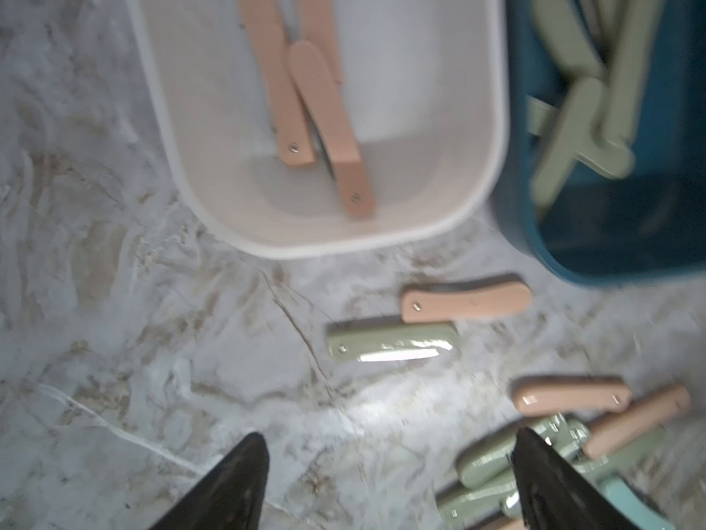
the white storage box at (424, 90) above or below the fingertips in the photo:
Above.
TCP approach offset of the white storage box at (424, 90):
17 centimetres.
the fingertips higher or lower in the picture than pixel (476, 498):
Higher.
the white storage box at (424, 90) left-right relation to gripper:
Right.
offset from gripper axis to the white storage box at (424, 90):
Right 2 centimetres, then up 10 centimetres.
